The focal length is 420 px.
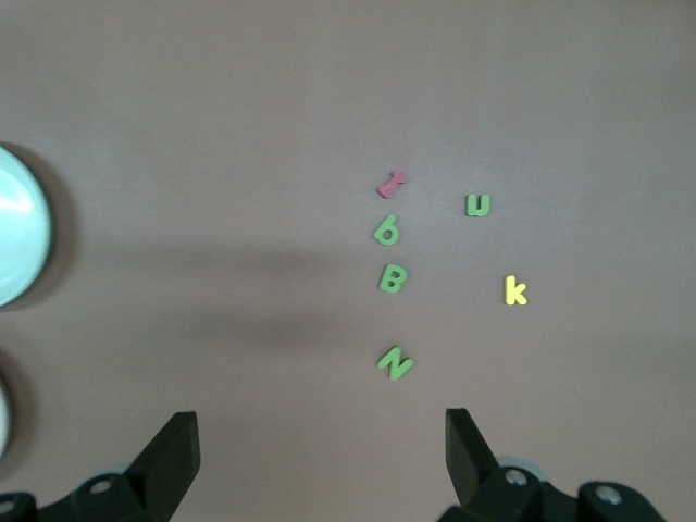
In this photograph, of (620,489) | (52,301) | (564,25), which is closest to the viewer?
(620,489)

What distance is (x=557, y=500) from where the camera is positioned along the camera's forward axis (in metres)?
0.102

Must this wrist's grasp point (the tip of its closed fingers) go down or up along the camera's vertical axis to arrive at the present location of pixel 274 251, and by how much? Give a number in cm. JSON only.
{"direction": "up", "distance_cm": 7.2}

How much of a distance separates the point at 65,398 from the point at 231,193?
32.1cm

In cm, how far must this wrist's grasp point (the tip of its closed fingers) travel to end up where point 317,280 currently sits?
32.7

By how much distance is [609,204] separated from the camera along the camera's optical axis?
1.554 feet

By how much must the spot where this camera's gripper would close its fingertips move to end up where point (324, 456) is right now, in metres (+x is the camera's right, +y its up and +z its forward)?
(-0.020, -0.173, 0.339)

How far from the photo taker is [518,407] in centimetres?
49.4

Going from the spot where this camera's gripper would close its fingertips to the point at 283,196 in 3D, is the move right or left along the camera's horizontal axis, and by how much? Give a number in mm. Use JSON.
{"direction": "left", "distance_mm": 65}

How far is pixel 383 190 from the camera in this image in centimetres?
47.2

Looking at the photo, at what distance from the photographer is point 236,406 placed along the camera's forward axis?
50.0cm

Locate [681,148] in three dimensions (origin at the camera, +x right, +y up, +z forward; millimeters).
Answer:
(371, 128, 467)

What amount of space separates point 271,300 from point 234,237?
0.276 feet

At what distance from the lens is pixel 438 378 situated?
49.4 cm

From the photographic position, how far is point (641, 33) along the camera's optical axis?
0.458 metres

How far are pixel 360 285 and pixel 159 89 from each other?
31.8 centimetres

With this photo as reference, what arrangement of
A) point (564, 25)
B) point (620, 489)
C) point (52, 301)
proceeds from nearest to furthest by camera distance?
point (620, 489) → point (564, 25) → point (52, 301)

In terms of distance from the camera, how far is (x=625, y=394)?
0.491m

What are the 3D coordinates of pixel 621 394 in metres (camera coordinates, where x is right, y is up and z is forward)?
(0.319, -0.155, 0.491)

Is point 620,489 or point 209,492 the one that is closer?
point 620,489

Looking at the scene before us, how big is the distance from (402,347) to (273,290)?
0.539ft

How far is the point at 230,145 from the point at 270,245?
122 millimetres

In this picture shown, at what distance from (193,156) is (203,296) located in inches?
6.35

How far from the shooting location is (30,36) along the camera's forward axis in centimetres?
46.9

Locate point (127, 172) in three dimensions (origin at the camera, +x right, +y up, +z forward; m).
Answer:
(-0.255, 0.104, 0.480)

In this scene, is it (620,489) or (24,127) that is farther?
(24,127)
